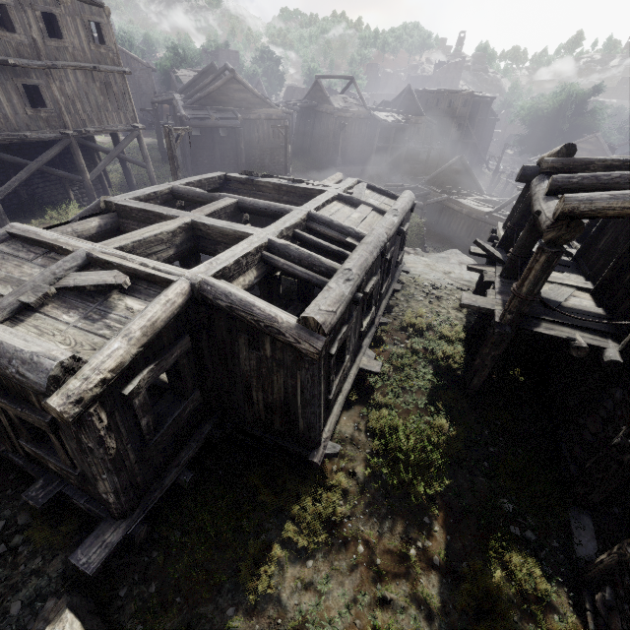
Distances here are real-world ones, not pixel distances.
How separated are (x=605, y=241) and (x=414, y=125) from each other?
41.5 metres

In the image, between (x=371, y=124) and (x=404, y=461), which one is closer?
(x=404, y=461)

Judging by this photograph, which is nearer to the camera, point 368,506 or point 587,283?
point 368,506

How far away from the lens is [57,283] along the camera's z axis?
527cm

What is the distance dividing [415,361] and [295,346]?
218 inches

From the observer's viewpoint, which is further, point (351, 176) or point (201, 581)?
point (351, 176)

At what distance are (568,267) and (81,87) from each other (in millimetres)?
23598

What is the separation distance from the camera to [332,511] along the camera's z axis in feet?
19.2

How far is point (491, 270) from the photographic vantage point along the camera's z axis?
896cm

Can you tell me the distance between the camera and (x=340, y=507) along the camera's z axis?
19.4 feet

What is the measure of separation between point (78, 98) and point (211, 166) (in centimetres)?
1369

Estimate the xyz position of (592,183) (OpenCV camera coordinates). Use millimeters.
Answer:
(5883, -2790, 6688)

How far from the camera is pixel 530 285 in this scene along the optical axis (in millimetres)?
6184

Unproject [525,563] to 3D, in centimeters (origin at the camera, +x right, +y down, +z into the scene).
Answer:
(355, 420, 532)

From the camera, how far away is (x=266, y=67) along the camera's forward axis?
77.9 meters

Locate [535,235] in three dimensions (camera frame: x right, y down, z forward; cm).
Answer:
(538, -193, 766)

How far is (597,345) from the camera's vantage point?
6.31 metres

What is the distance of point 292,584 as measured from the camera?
495cm

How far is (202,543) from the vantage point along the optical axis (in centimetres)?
487

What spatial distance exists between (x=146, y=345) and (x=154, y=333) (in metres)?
0.20

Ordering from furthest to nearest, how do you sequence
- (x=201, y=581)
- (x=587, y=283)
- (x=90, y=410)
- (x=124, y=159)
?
(x=124, y=159)
(x=587, y=283)
(x=201, y=581)
(x=90, y=410)

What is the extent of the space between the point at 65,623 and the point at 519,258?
411 inches

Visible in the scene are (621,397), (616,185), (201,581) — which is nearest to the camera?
(201,581)
